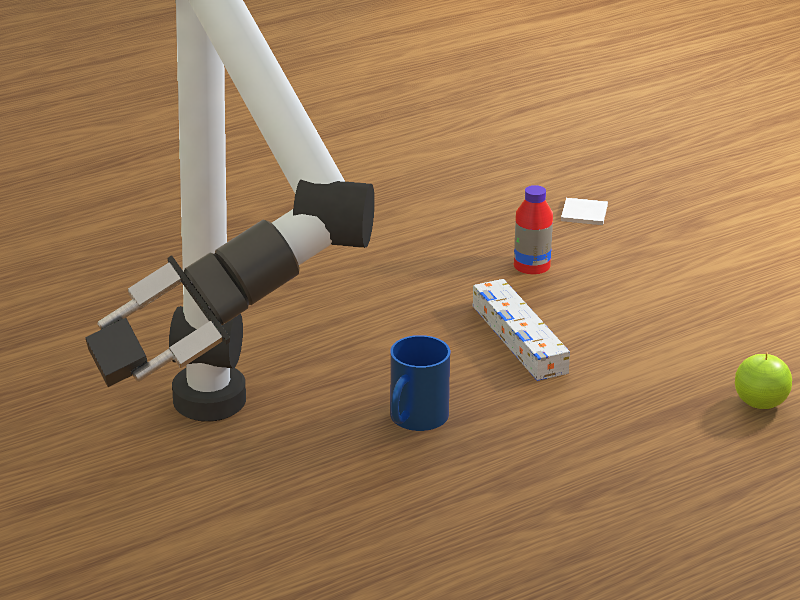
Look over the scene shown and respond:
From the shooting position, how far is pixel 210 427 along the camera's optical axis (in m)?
2.48

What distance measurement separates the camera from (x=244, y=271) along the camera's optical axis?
2093 mm

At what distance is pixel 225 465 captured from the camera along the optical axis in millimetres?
2405

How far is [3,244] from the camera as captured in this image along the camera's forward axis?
2880 millimetres

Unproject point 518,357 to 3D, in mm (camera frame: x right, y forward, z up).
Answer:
(160, 2615, -78)

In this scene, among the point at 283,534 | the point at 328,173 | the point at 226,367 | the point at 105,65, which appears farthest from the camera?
the point at 105,65

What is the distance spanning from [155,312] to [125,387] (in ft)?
0.63

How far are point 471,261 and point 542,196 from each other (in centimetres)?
15.6

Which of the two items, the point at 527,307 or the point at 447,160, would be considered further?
the point at 447,160

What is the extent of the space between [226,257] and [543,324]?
0.66m

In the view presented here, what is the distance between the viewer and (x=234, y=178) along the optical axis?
3067mm

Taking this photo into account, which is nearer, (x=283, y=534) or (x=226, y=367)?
(x=283, y=534)

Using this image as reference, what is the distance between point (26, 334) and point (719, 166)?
3.772 feet

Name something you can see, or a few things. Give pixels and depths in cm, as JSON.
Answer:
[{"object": "box", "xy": [521, 329], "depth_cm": 261.5}, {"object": "block", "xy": [116, 351], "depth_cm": 206.6}]

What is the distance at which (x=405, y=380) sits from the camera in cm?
242.3

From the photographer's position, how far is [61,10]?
11.975ft

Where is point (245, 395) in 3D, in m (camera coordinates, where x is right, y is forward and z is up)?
(-0.200, 2.514, -0.124)

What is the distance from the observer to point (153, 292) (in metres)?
2.10
